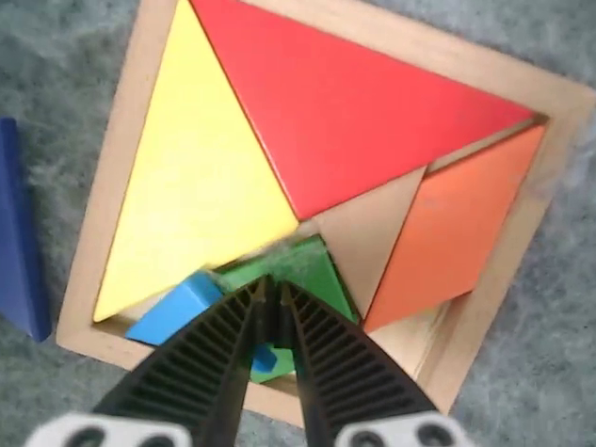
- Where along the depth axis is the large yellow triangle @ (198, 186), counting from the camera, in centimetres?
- Its depth is about 13.0 centimetres.
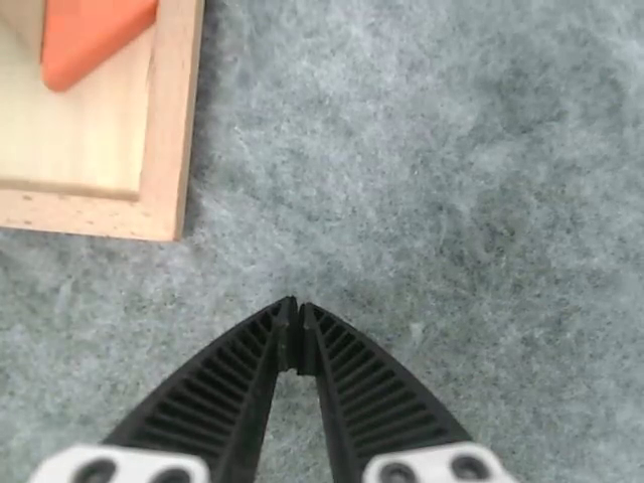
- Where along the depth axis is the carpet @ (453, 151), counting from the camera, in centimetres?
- Its depth is about 13.7 centimetres.
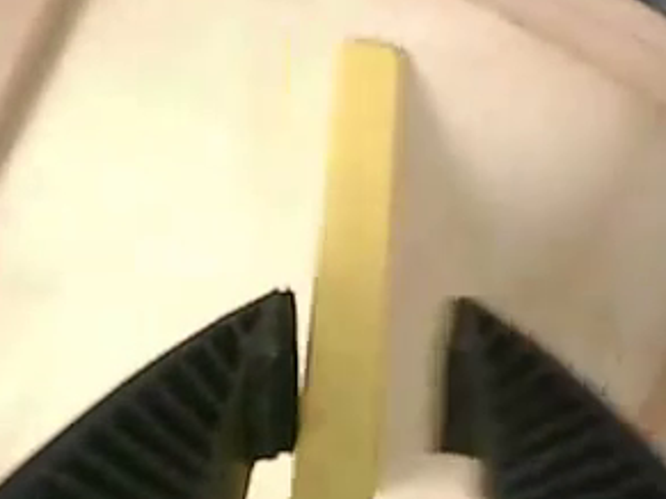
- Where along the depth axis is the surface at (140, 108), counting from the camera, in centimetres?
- Its depth is about 15.2 centimetres.
